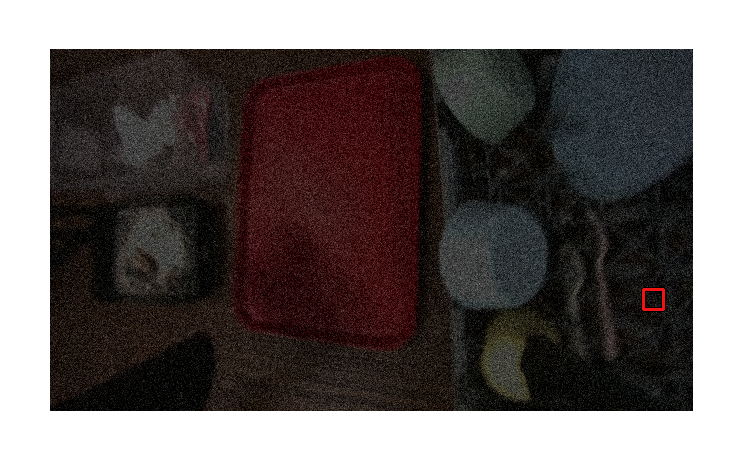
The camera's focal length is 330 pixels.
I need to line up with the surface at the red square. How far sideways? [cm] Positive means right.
29.7
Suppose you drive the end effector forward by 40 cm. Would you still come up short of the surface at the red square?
nope
